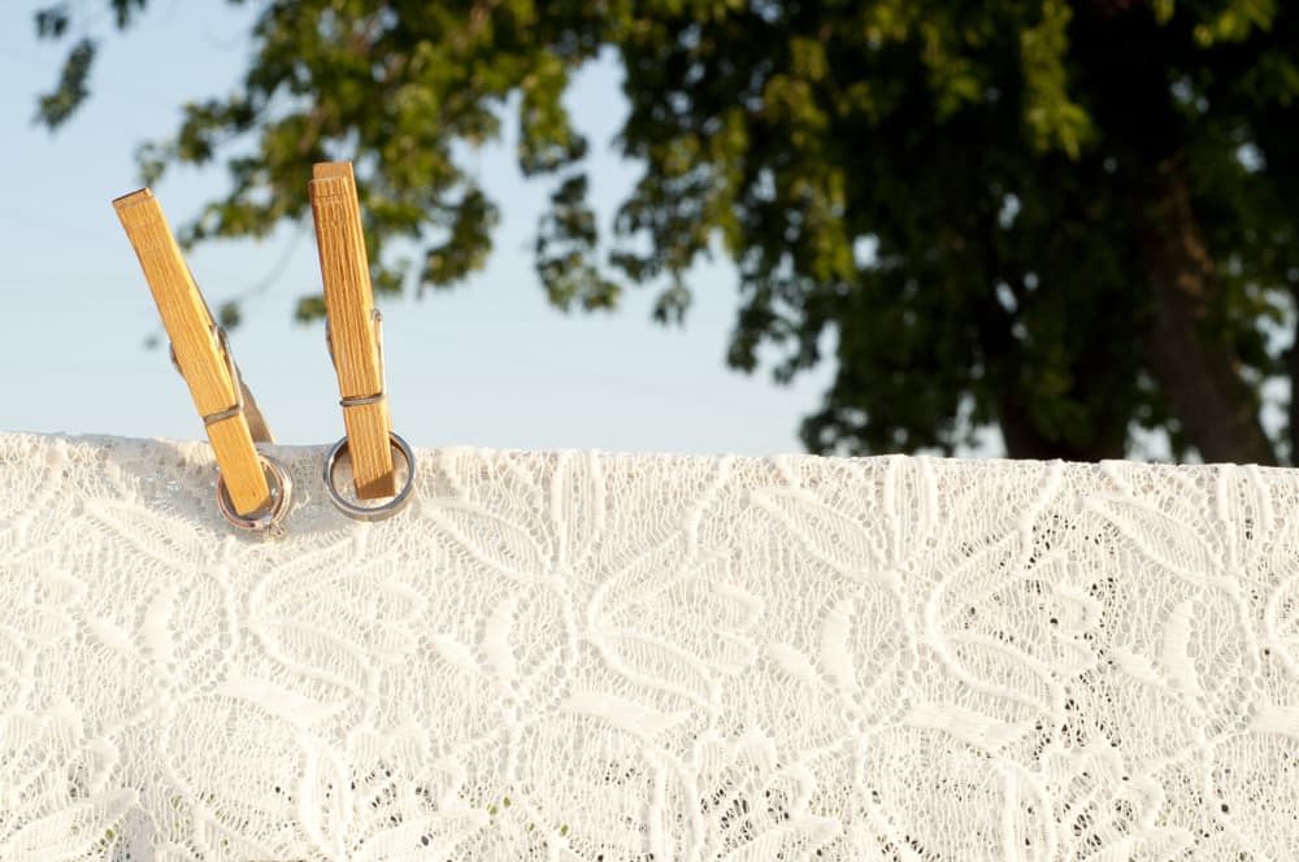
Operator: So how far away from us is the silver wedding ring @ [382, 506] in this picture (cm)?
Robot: 51.5 centimetres
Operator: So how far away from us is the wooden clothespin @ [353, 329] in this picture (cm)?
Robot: 49.7 centimetres
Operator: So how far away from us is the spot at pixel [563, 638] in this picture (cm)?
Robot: 52.2 centimetres
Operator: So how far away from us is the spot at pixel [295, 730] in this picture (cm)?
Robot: 51.8 centimetres
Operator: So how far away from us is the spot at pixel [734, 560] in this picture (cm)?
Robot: 52.3 centimetres
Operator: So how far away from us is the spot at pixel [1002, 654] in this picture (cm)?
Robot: 51.9 centimetres
